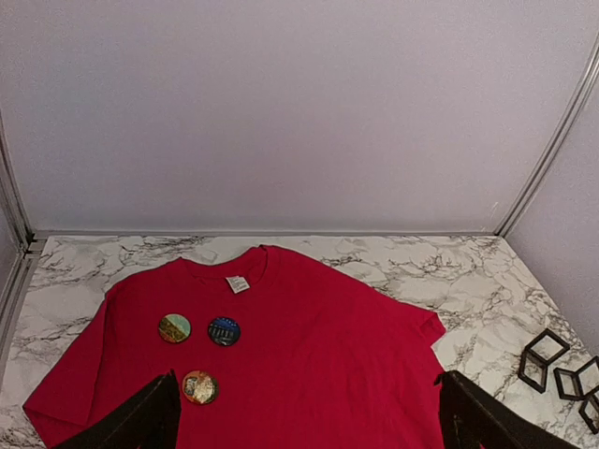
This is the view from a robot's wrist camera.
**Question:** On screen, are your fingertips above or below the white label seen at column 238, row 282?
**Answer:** below

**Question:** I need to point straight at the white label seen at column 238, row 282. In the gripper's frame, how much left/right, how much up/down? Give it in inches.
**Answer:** left: 4.1 inches, down: 7.0 inches

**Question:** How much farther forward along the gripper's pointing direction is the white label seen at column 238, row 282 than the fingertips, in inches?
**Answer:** ~12.9 inches

